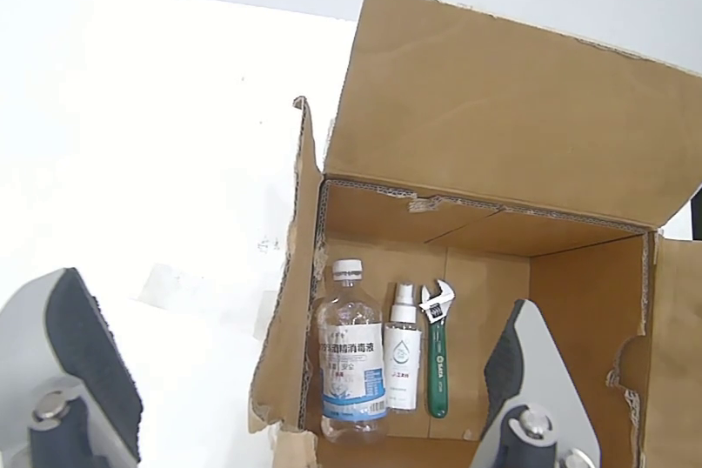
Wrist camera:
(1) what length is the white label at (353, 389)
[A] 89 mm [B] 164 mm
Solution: [A]
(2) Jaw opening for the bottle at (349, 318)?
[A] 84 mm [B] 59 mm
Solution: [B]
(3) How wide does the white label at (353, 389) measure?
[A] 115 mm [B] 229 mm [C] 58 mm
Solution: [C]
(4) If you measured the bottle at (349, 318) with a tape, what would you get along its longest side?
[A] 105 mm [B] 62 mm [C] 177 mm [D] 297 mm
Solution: [C]
